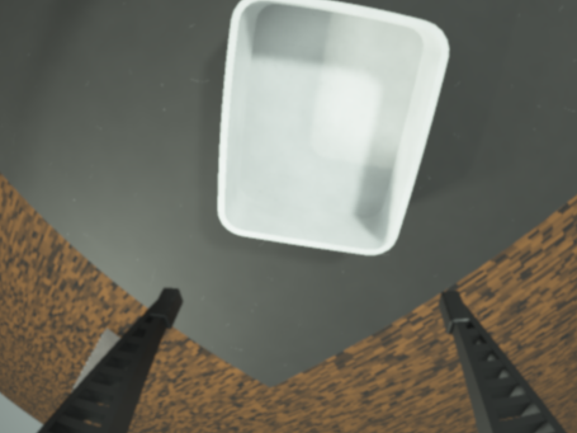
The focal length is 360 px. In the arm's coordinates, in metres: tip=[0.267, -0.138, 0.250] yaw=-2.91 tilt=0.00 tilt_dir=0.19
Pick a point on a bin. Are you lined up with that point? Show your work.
Bin: pixel (325, 121)
Spot straight below the gripper: (327, 104)
Error right in the picture ≈ -0.003 m
Error up in the picture ≈ -0.020 m
Picture right, in the arm's axes = (cos(yaw), sin(yaw)) = (cos(-2.91), sin(-2.91)) = (-0.973, -0.230)
Picture up, in the arm's axes = (-sin(yaw), cos(yaw)) = (0.230, -0.973)
Move = error right · picture right + error up · picture up = -0.003 · (-0.973, -0.230) + (-0.020) · (0.230, -0.973) = (-0.002, 0.020) m
Goal = tip + move = (0.267, -0.138) + (-0.002, 0.020) = (0.265, -0.118) m
Distance to move = √((-0.002)² + 0.020²) = 0.02010 m
Lined up (within 0.02 m)? 0.02010 ≥ 0.02, so no
